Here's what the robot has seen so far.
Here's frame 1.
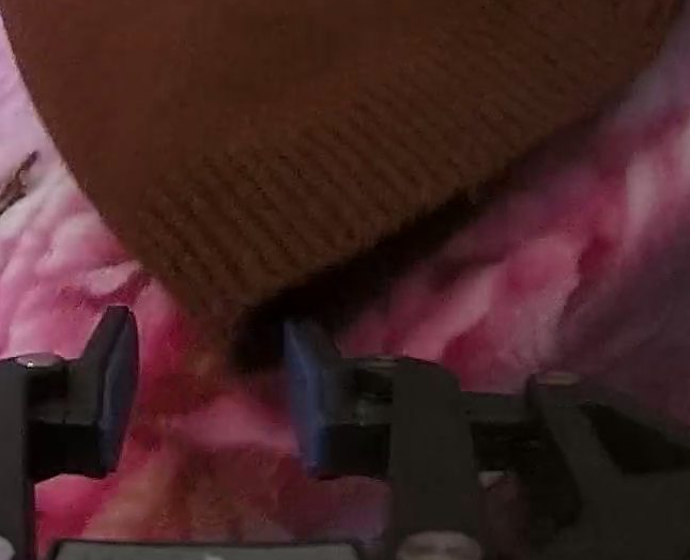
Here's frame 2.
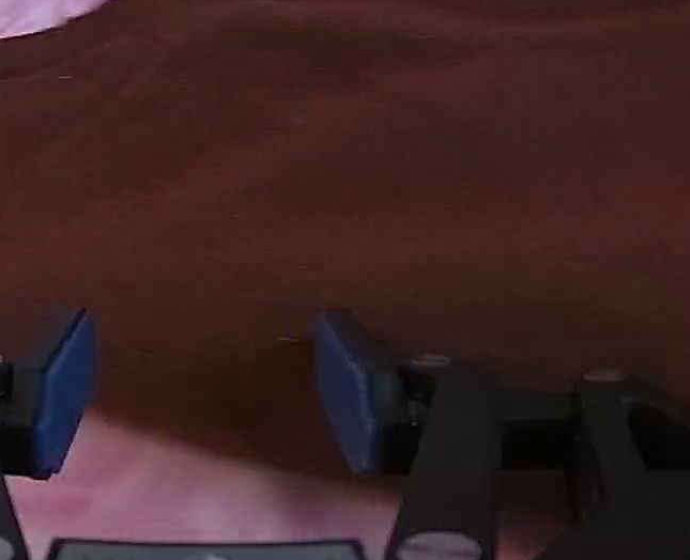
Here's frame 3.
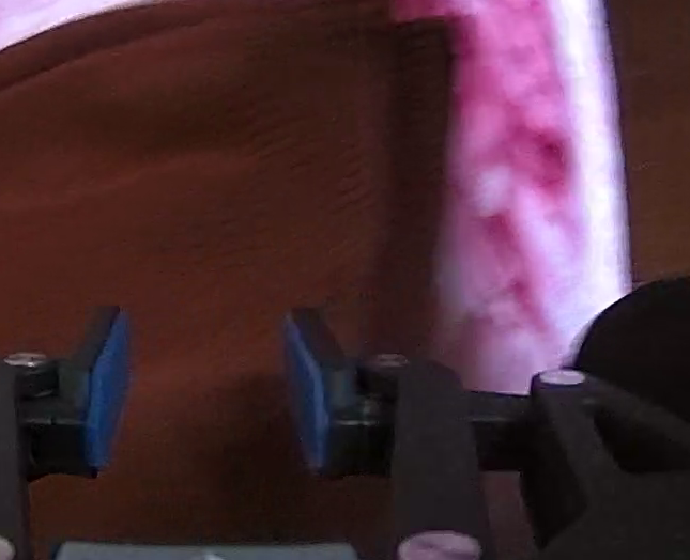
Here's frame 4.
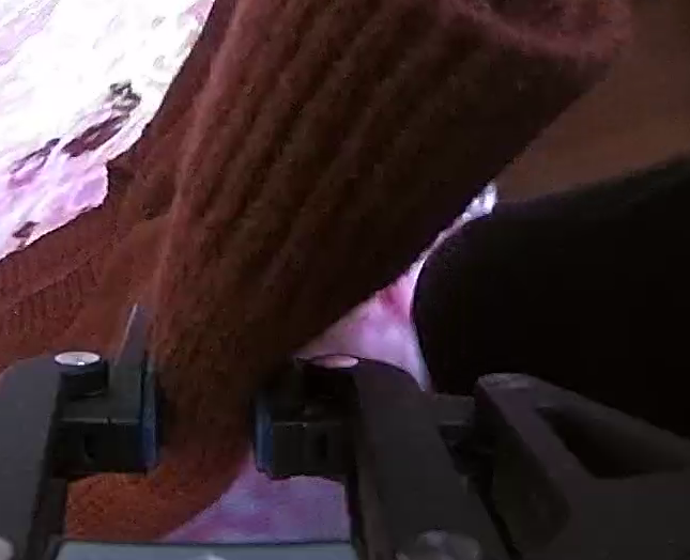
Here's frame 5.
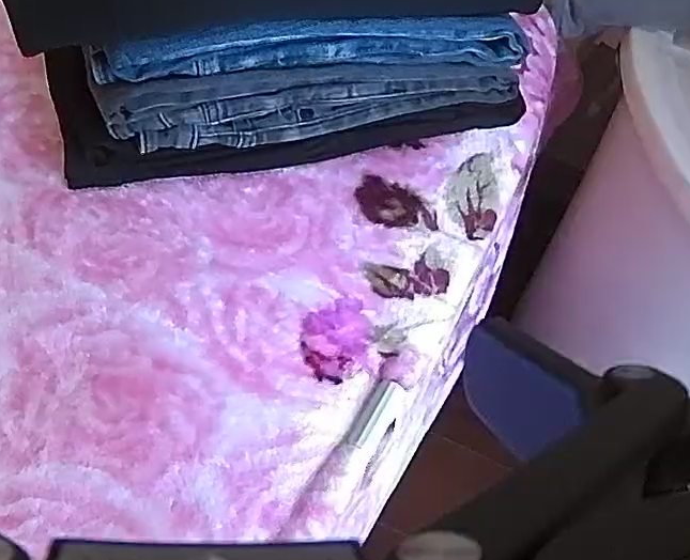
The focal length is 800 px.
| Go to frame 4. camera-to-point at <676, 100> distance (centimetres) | 92 |
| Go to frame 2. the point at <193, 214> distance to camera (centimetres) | 23 |
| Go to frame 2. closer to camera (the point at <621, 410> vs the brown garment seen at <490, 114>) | point at <621, 410> |
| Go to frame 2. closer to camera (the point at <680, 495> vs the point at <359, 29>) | point at <680, 495> |
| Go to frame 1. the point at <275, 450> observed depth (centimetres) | 17 |
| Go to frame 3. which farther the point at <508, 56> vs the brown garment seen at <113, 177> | point at <508, 56> |
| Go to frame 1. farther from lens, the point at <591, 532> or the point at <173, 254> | point at <173, 254> |
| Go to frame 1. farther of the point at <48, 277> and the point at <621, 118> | point at <48, 277> |
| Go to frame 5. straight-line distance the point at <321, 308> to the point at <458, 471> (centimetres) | 59 |
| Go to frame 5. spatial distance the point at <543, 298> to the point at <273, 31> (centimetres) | 58 |
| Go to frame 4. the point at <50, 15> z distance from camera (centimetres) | 64 |
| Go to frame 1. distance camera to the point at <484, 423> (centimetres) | 10 |
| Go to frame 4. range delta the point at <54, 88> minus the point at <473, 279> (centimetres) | 17 |
